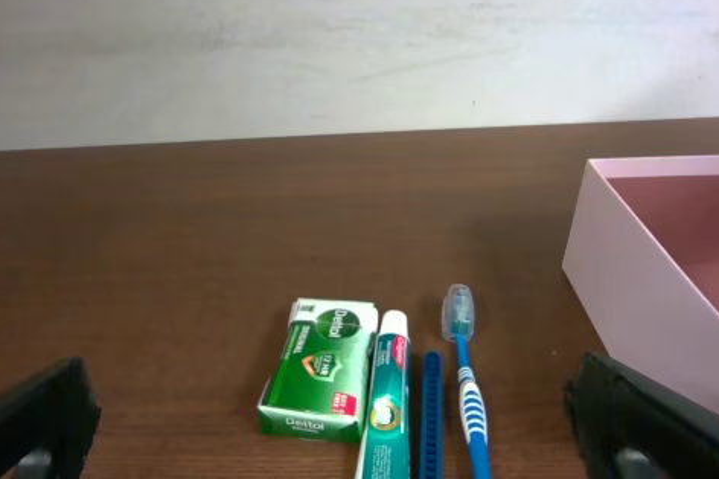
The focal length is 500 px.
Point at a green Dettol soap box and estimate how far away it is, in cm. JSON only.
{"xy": [313, 400], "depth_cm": 26.3}
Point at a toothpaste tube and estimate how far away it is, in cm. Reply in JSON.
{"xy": [384, 455], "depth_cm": 24.7}
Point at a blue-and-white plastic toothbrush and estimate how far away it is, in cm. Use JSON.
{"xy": [459, 302], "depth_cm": 32.6}
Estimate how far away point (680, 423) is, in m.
0.066
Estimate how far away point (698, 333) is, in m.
0.228
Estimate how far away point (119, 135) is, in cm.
64.2
